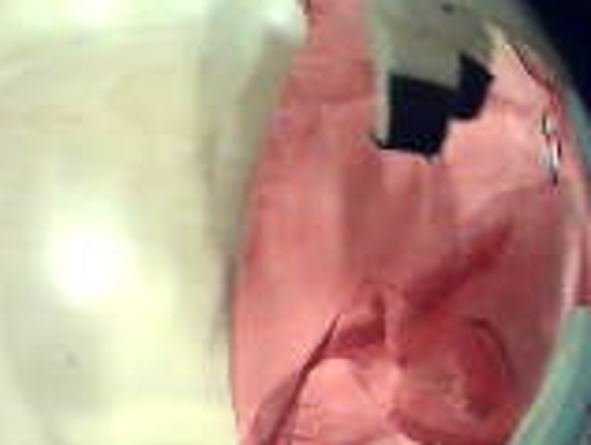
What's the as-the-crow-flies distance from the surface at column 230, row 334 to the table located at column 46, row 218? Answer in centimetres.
8.6 centimetres
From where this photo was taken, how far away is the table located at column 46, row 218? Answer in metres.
0.077 metres
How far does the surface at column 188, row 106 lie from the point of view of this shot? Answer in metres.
0.097 metres
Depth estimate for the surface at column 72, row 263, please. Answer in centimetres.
8.2 centimetres
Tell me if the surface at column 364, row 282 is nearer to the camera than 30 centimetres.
yes
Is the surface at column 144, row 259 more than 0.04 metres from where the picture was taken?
yes
